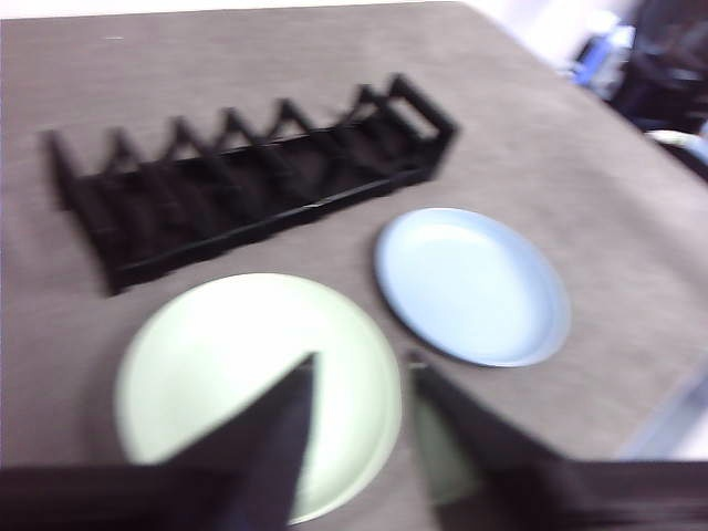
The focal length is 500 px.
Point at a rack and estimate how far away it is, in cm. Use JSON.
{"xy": [249, 177], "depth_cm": 51.6}
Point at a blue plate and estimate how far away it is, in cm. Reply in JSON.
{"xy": [472, 283], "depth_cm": 53.2}
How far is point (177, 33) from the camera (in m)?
0.679
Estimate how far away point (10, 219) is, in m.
0.427
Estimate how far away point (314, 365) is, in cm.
12.6
